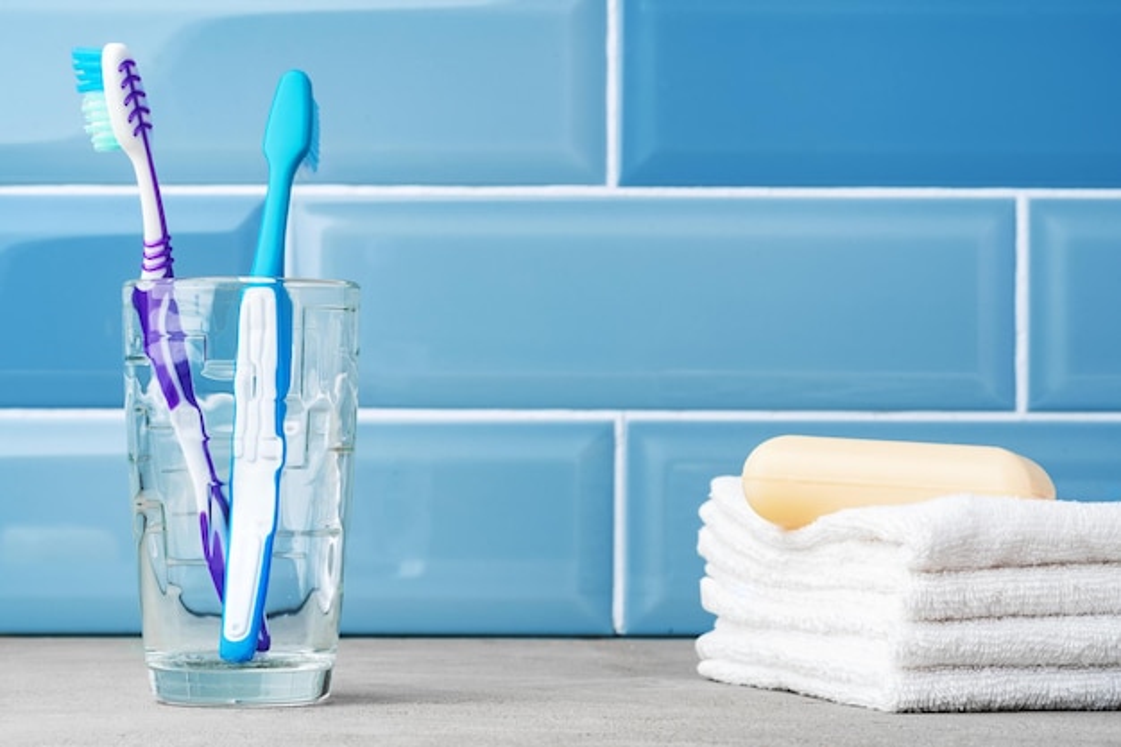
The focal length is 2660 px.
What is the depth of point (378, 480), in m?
1.045
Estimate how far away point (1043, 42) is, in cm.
106.7
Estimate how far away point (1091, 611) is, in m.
0.806
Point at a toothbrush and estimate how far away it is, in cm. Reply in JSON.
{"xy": [262, 377], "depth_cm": 78.3}
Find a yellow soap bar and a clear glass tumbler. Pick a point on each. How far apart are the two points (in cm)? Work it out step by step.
Yellow soap bar: at (876, 475), depth ~ 83.8 cm
Clear glass tumbler: at (206, 464), depth ~ 78.7 cm
Gap in the image plane ~ 20.5 cm
Depth gap = 83.8 - 78.7 = 5.1 cm
Distance = sqrt(gap in the image plane**2 + depth gap**2) = sqrt(20.5**2 + 5.1**2) = 21.1 cm
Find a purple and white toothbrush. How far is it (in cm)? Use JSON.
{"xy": [154, 296], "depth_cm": 78.6}
